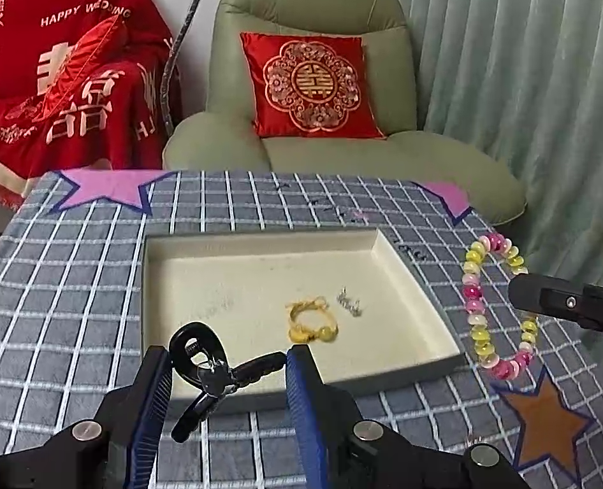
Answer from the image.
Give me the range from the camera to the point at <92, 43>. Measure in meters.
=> 0.92
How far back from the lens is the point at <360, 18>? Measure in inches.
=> 50
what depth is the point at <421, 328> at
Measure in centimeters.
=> 41
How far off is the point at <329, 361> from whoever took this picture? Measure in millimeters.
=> 351
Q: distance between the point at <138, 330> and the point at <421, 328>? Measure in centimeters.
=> 29
